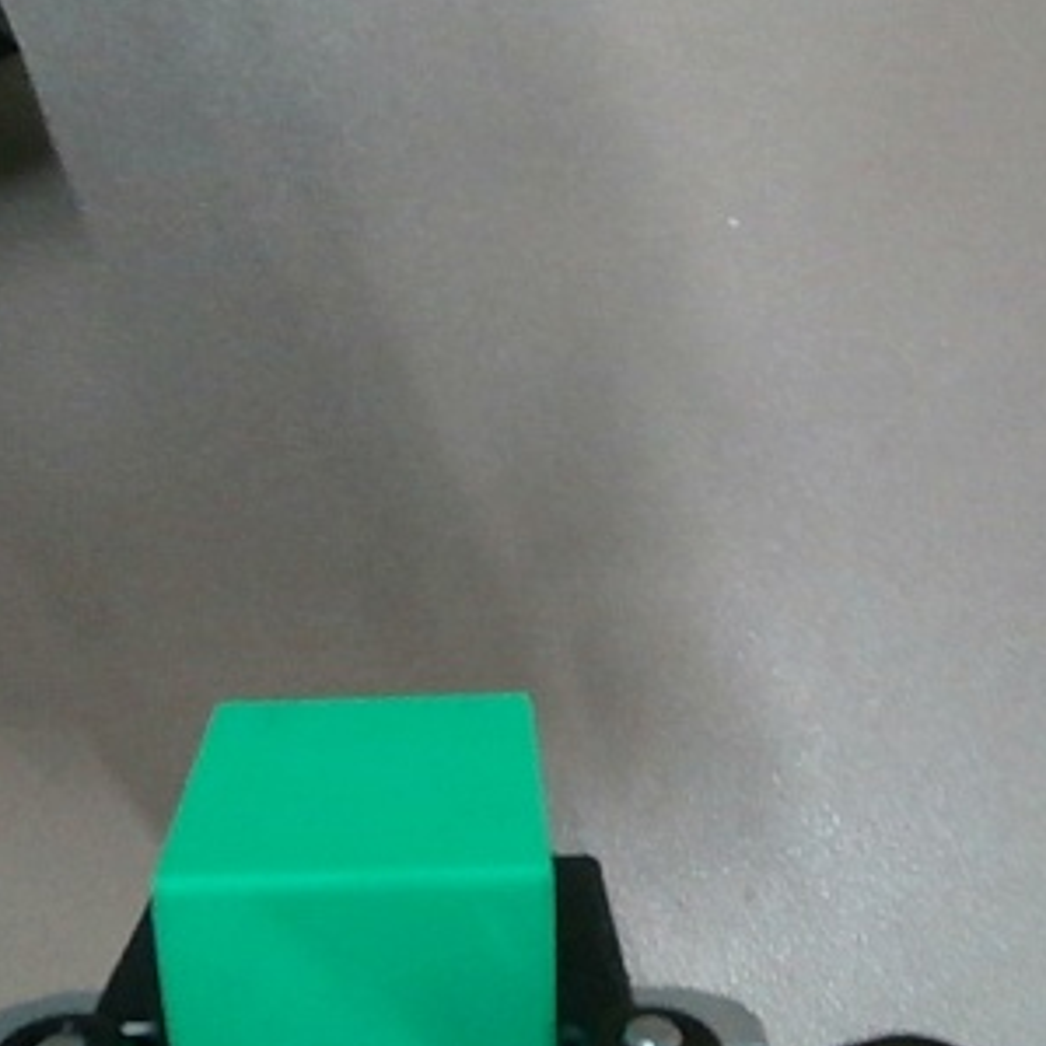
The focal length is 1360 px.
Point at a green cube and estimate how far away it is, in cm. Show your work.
Location: (351, 879)
Opposite edges: (160, 958), (555, 943)
Size in pixels = √((555 - 160)² + (958 - 943)²) = 395 px
True size ≈ 3.5 cm
Distance from the camera = focal length × true size / size in pixels = 1360 × 3.5 / 395 = 12.1 cm
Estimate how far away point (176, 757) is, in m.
0.185
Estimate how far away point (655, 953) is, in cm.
18.5
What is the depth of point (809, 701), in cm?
18.5
